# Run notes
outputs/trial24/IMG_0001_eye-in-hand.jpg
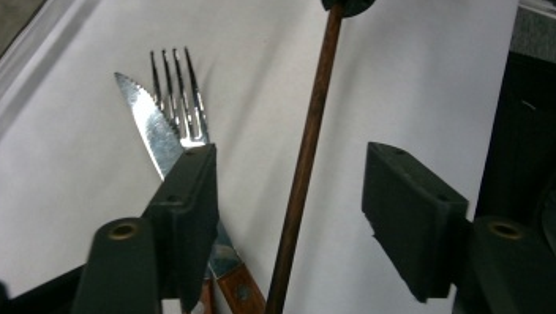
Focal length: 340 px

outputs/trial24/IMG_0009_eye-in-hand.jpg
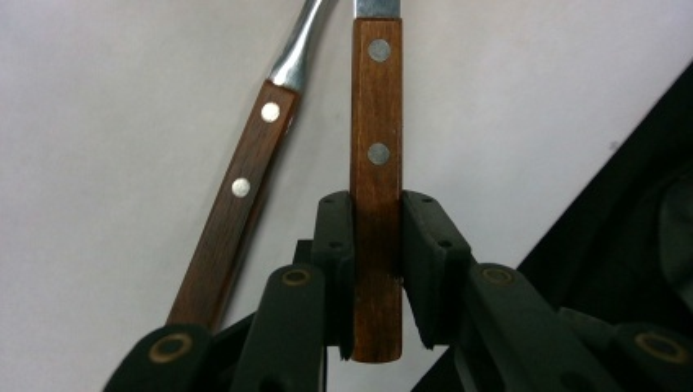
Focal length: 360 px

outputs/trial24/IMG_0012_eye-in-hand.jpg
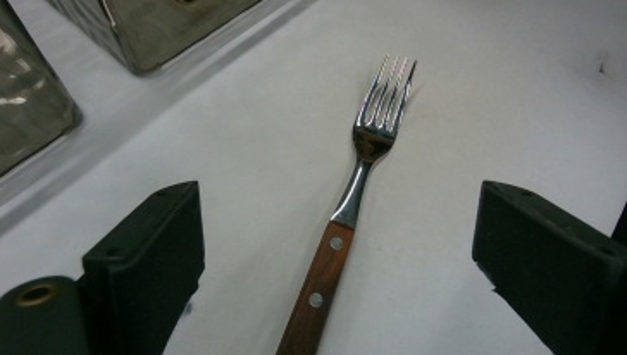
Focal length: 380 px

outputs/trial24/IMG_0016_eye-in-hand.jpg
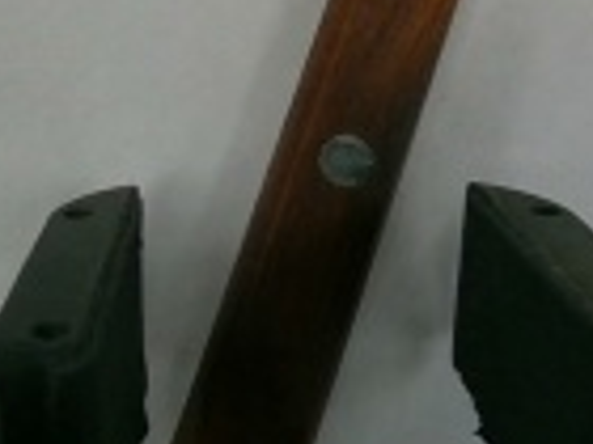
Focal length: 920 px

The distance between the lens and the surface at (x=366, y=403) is twelve centimetres.
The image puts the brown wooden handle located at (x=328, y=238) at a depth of eleven centimetres.
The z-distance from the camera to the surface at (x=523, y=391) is nine centimetres.
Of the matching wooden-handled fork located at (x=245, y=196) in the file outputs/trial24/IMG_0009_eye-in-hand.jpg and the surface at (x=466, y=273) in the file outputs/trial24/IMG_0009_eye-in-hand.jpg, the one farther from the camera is the matching wooden-handled fork located at (x=245, y=196) in the file outputs/trial24/IMG_0009_eye-in-hand.jpg.
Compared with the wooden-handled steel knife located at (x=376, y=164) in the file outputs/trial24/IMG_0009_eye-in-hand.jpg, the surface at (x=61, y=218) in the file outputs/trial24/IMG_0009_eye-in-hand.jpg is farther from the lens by four centimetres.
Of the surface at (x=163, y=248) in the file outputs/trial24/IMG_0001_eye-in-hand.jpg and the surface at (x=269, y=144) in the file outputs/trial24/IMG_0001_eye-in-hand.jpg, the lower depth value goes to the surface at (x=163, y=248) in the file outputs/trial24/IMG_0001_eye-in-hand.jpg.
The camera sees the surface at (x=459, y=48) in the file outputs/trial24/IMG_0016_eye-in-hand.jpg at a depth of eleven centimetres.
